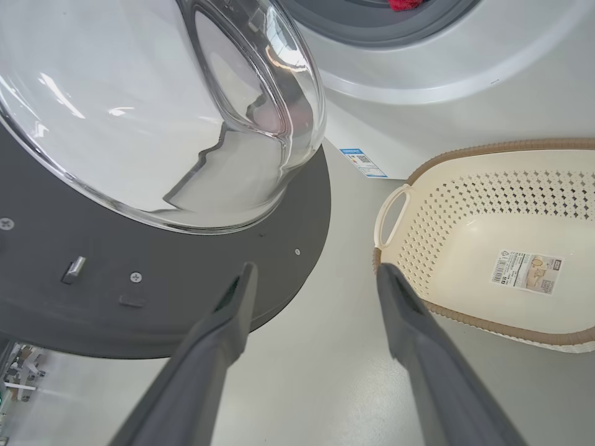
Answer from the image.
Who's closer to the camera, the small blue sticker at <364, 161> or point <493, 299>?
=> Point <493, 299>
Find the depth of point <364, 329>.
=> 55.1 cm
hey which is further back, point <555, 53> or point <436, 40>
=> Point <436, 40>
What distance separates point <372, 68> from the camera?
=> 40.9 cm
